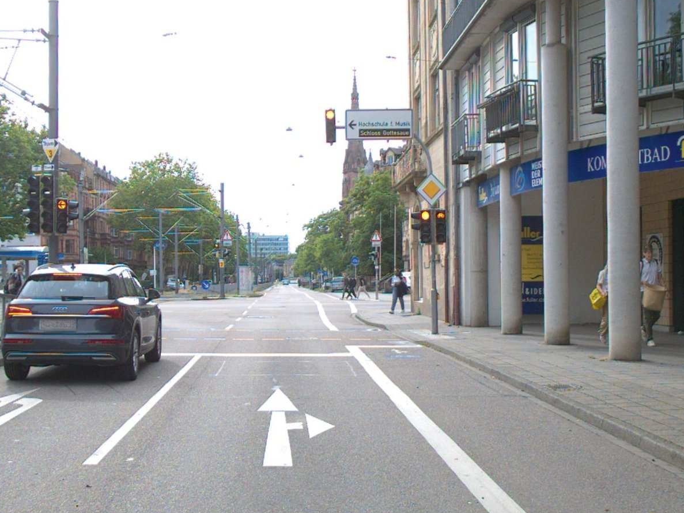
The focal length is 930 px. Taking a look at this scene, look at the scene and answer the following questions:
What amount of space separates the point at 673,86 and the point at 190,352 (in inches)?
397

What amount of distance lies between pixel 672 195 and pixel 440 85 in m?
9.25

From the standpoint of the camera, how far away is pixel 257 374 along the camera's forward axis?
1440 centimetres

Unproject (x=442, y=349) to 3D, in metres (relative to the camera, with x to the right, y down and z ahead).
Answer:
(2.01, 1.79, 18.73)

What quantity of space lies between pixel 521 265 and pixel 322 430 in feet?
46.6

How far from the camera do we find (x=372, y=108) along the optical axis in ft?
79.6

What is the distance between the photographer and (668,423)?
29.4ft

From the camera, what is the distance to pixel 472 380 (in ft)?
44.5

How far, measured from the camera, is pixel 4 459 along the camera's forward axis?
7703 mm

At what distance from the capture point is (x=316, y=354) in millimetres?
17823

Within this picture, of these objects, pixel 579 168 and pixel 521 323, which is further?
pixel 521 323

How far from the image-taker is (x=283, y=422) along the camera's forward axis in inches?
385

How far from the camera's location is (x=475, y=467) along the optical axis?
757 cm

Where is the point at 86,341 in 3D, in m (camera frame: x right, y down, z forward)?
(-3.50, 1.11, 12.60)

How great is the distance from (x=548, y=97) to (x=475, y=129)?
5.95 m

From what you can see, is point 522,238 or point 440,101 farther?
point 440,101

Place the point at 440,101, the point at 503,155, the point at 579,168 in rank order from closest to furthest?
the point at 579,168 < the point at 503,155 < the point at 440,101

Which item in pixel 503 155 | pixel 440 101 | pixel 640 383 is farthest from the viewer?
pixel 440 101

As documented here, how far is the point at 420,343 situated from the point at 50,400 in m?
10.3

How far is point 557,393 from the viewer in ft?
37.3

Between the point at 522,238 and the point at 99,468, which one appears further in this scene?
the point at 522,238

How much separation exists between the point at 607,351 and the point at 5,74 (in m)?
16.1

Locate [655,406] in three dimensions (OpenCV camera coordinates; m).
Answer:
(3.39, 1.54, 10.14)
